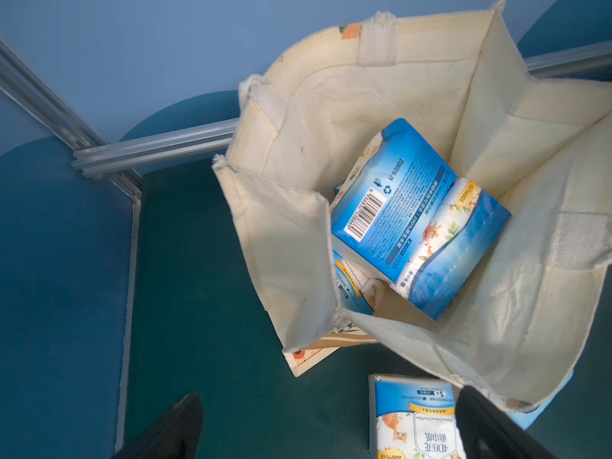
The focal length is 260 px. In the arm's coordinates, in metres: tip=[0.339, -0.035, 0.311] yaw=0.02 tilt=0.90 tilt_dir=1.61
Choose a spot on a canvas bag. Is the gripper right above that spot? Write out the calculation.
Canvas bag: pixel (361, 100)
Spot straight below the gripper: (333, 372)
Error right in the picture: about 0.034 m
Error up in the picture: about 0.235 m
Picture right, in the arm's axes = (cos(yaw), sin(yaw)) = (cos(0.02), sin(0.02)) = (1.000, 0.020)
Picture up, in the arm's axes = (-sin(yaw), cos(yaw)) = (-0.020, 1.000)
Move = error right * picture right + error up * picture up = 0.034 * (1.000, 0.020) + 0.235 * (-0.020, 1.000) = (0.029, 0.236) m
Target = tip + move = (0.339, -0.035) + (0.029, 0.236) = (0.368, 0.201) m
Length of the move = sqrt(0.029^2 + 0.236^2) = 0.238 m
Lined up (within 0.02 m)? 0.238 >= 0.02, so no
